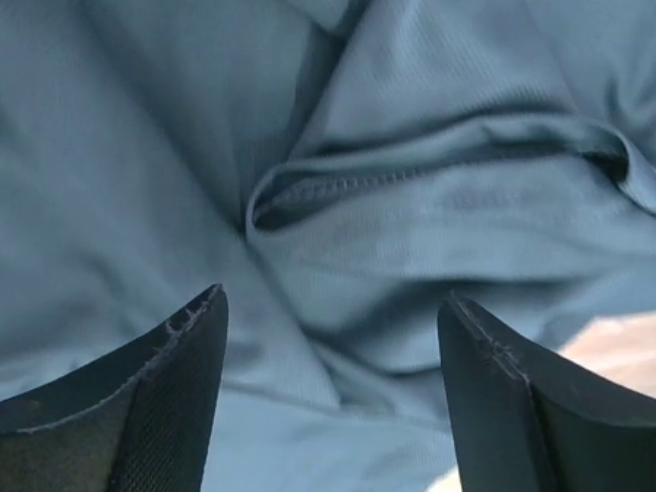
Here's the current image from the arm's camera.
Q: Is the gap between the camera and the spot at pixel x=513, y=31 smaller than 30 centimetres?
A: Yes.
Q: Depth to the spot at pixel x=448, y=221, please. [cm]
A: Close to 17.9 centimetres.
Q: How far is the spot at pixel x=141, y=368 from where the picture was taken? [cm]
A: Depth: 9.6 centimetres.
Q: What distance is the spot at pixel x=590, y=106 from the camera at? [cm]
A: Roughly 19.2 centimetres.
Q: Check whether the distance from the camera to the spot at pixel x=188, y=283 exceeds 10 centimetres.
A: Yes.
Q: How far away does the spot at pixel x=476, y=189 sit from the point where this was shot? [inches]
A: It's about 6.9 inches away.
